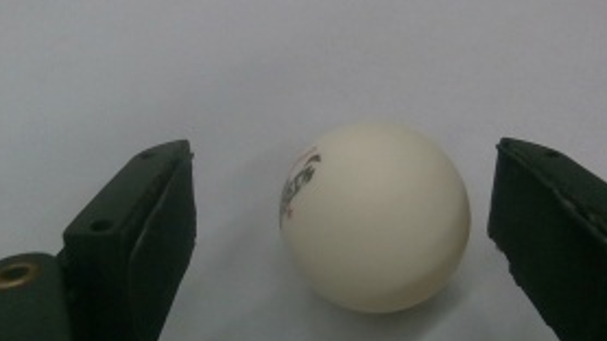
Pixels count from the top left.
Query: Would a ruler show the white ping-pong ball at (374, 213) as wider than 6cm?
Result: No
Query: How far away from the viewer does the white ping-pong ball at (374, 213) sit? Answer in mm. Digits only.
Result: 74
